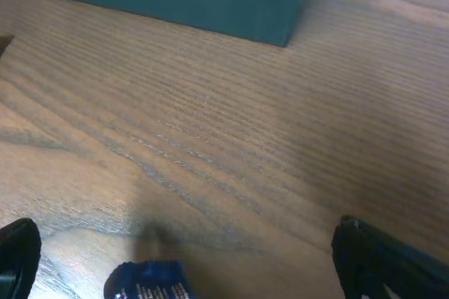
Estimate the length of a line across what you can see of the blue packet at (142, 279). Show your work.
True size ≈ 3.2 cm
Opposite edges: (107, 279), (186, 279)
Apparent size = 186 − 107 = 79 px
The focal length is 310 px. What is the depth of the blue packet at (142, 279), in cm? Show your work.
Depth = focal length × true size ÷ apparent size = 310 × 3.2 ÷ 79 = 12.6 cm
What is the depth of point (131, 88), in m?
0.187
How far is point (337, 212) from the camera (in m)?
0.145
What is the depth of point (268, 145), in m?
0.164
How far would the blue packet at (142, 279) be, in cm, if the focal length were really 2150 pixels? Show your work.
Depth = focal length × true size ÷ apparent size = 2150 × 3.2 ÷ 79 = 87.1 cm
